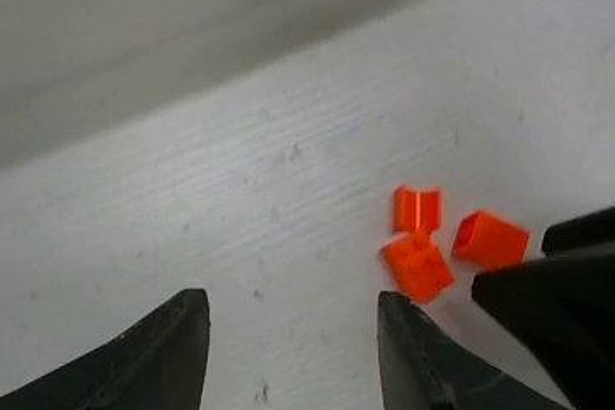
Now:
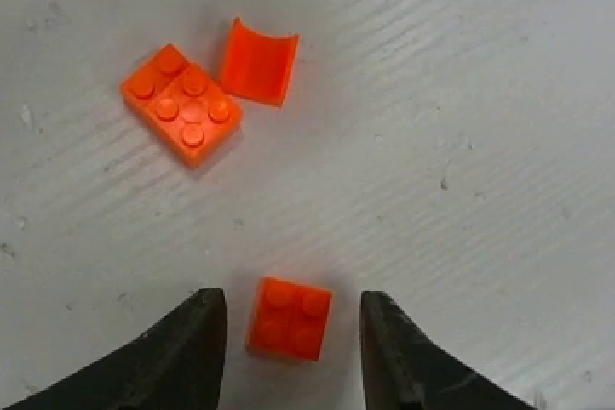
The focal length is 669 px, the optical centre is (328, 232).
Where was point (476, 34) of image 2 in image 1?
[541, 195]
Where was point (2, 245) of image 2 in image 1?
[255, 292]
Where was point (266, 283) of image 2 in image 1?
hidden
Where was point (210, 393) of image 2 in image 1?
on the gripper
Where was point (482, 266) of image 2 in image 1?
hidden
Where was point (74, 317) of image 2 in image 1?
[293, 342]
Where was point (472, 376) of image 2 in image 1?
on the gripper
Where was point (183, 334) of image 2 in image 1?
on the gripper
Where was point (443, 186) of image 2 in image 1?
hidden
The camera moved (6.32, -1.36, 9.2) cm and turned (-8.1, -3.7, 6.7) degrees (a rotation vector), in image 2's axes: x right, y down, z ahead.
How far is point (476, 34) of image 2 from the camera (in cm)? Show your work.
Match in image 1: (541, 195)
Lens distortion: small
Without the rotation = (541, 195) rotated by (8.1, 3.7, -6.7) degrees = (583, 68)
Parallax in x = 583 - 476 = 107 px
Pixels from centre = 583 - 328 = 255 px
Depth = (focal length · move right - pixels from centre · move ahead) / parallax = (669 · 6.32 - 255 · 9.2) / 107 = (4228.08 - 2346) / 107 = 1882.08 / 107 = 17.6 cm
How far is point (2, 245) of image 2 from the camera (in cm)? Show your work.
Match in image 1: (255, 292)
Lens distortion: small
Without the rotation = (255, 292) rotated by (8.1, 3.7, -6.7) degrees = (301, 203)
Parallax in x = 301 - 2 = 299 px
Pixels from centre = 301 - 328 = -27 px
Depth = (focal length · move right - pixels from centre · move ahead) / parallax = (669 · 6.32 - (-27) · 9.2) / 299 = (4228.08 - (-248.4)) / 299 = 4476.48 / 299 = 15.0 cm
